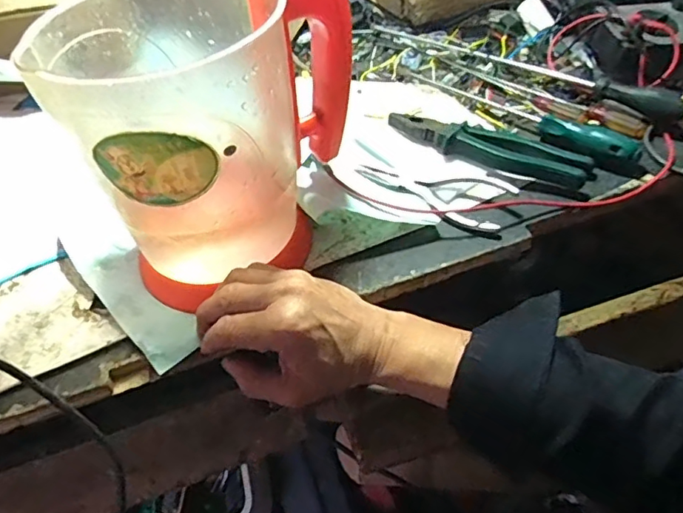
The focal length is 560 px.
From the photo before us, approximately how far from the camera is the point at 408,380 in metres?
0.40

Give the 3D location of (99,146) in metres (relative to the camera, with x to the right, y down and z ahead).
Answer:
(-0.151, -0.069, 0.339)

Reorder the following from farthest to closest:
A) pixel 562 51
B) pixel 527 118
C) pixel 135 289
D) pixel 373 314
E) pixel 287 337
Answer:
pixel 562 51 → pixel 527 118 → pixel 135 289 → pixel 373 314 → pixel 287 337

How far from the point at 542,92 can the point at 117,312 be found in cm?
49.6

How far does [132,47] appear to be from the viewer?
1.427 ft

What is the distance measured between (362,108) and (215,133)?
321 millimetres

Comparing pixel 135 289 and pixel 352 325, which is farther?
pixel 135 289

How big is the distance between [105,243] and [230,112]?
0.24m

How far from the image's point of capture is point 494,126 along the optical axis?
23.62 inches

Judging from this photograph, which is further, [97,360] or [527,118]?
[527,118]

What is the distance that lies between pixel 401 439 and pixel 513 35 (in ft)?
1.62

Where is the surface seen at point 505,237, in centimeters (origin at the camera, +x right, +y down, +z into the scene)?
(14.1, -1.6, 48.8)

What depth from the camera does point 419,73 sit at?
67.4 cm

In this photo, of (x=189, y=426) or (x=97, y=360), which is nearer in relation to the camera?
(x=97, y=360)

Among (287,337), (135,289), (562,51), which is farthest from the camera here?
(562,51)

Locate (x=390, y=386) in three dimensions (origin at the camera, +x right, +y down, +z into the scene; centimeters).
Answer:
(3.5, 9.5, 41.3)

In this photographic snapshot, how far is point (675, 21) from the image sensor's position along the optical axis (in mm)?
617

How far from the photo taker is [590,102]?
1.959ft

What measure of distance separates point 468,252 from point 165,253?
25.0 cm

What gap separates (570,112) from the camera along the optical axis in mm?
600

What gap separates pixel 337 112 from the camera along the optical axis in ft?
1.56

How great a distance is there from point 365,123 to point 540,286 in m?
0.26

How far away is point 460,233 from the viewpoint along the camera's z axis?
49.5 centimetres
